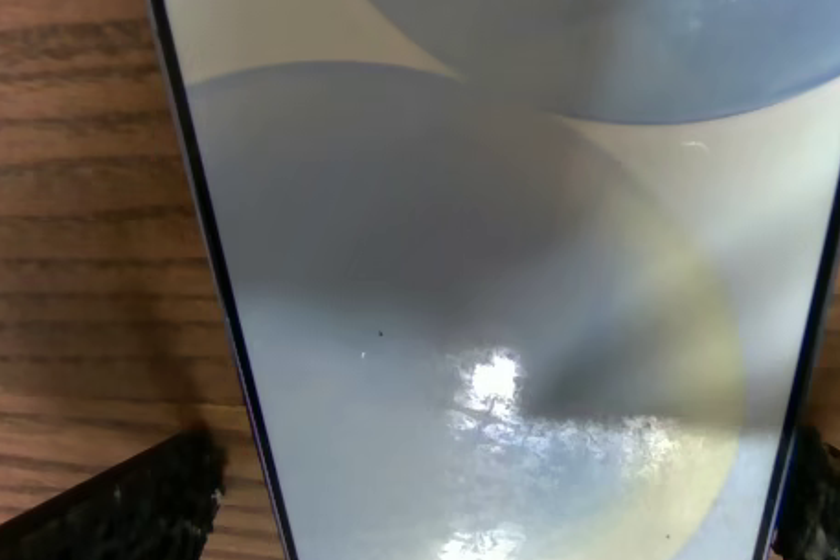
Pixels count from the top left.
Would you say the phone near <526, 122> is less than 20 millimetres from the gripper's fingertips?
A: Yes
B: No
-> B
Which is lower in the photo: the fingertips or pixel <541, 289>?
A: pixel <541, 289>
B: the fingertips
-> B
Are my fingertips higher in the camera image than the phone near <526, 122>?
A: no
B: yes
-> A
